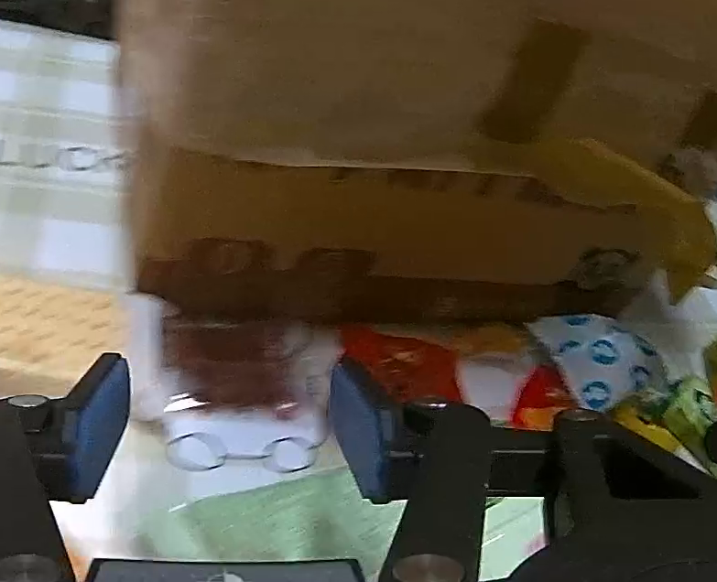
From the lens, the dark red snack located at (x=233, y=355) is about 29.8 cm away.
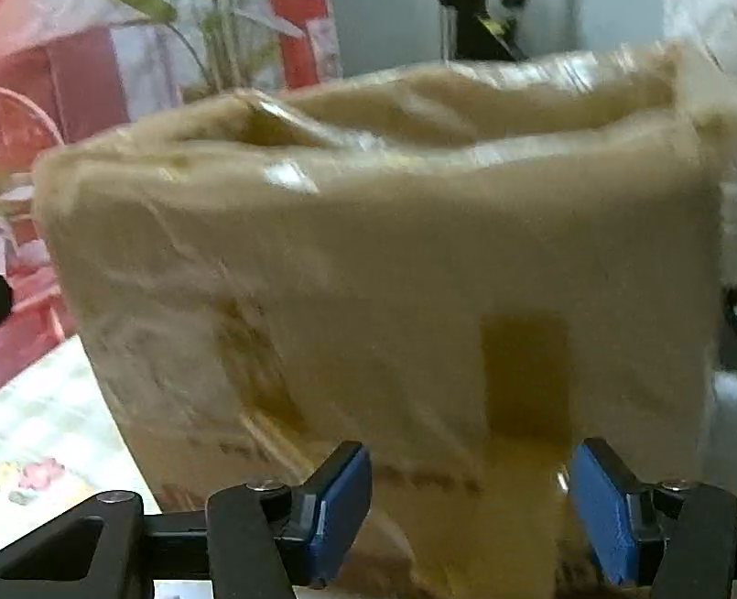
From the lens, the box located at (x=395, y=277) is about 22.0 cm away.
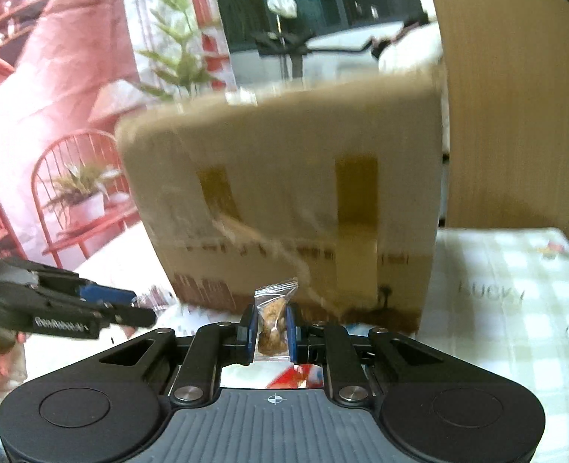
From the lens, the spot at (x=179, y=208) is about 25.4 cm away.
